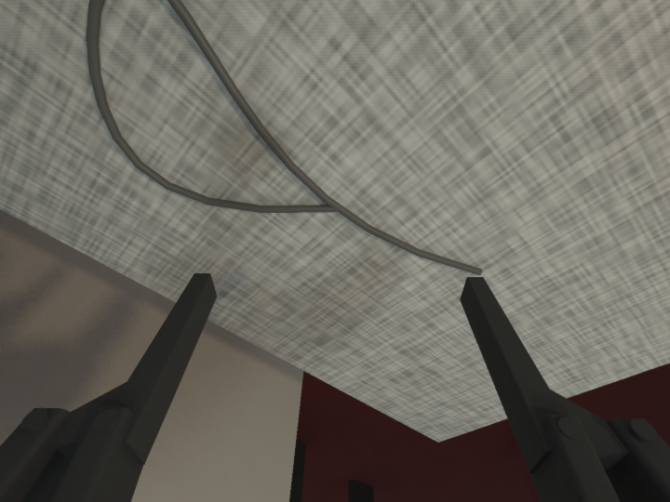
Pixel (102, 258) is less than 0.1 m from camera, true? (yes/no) No.
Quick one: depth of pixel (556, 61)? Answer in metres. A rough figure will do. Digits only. 0.18
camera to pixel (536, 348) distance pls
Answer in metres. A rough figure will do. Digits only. 0.33
